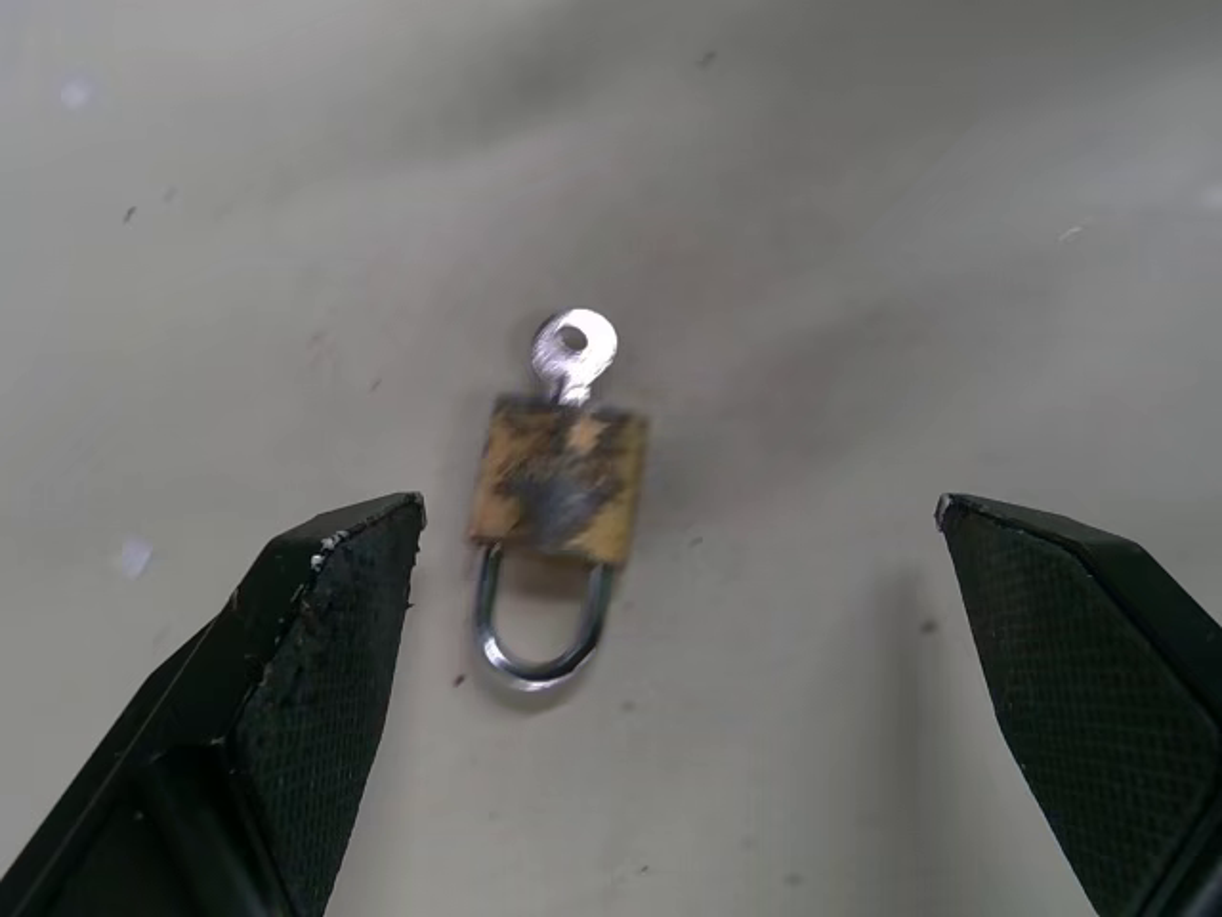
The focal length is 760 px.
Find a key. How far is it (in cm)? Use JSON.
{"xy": [575, 356], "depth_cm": 11.8}
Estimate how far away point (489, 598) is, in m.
0.11
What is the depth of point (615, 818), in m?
0.10
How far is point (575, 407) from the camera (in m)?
0.11
